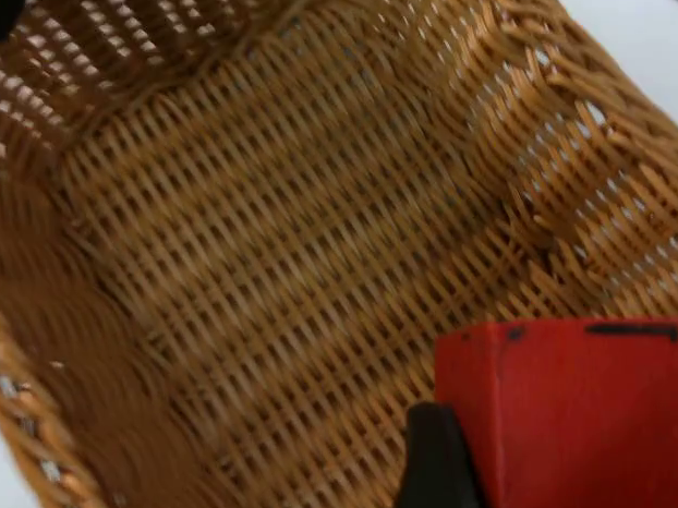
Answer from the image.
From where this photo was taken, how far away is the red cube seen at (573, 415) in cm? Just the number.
8.3

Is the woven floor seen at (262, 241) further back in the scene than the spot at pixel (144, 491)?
Yes

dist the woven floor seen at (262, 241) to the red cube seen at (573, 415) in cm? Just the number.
16.5

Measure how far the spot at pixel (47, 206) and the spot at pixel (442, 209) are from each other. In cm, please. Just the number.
14.0

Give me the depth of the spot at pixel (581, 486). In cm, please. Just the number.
8.1

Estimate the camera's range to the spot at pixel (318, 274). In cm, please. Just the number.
23.2

